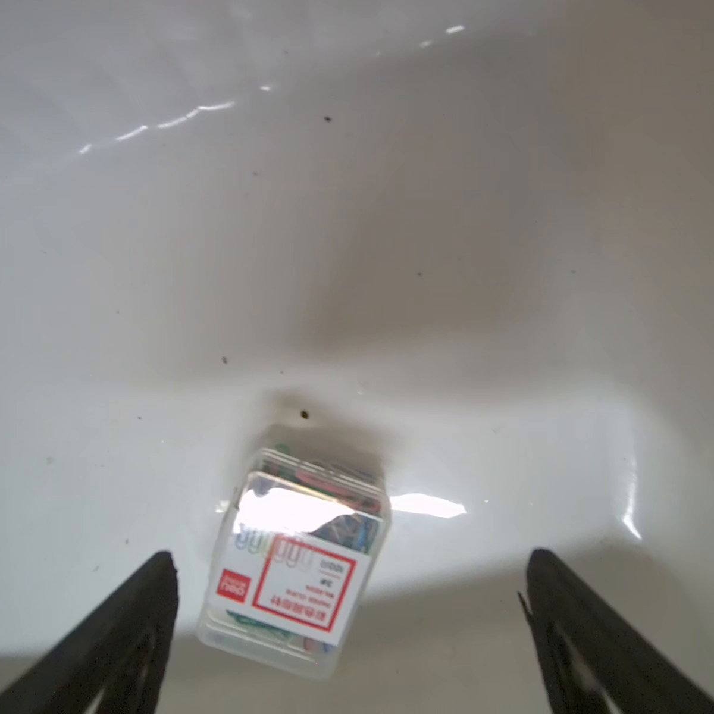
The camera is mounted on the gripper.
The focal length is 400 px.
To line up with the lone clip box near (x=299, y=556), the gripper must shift left.
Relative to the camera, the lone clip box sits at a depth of 5 inches.
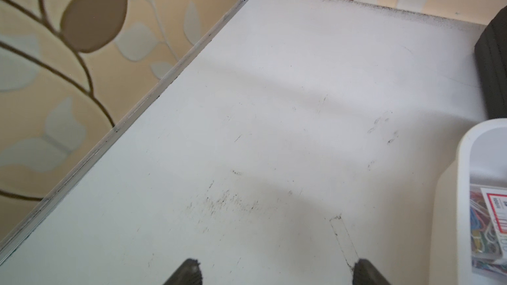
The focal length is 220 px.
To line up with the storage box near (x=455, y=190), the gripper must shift right.
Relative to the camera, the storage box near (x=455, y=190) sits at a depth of 6 inches.
